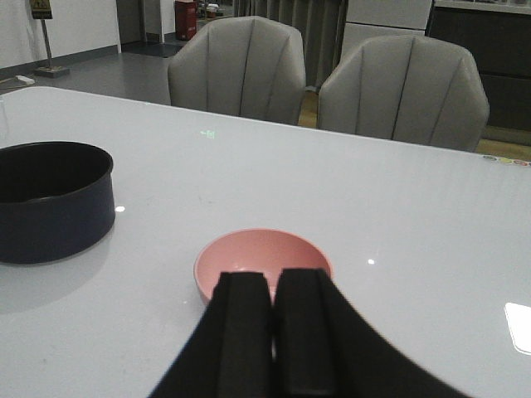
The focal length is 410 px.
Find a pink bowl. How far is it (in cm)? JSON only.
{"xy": [262, 250], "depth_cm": 46.2}
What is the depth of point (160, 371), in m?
0.358
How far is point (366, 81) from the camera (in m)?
1.270
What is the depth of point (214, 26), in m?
1.403
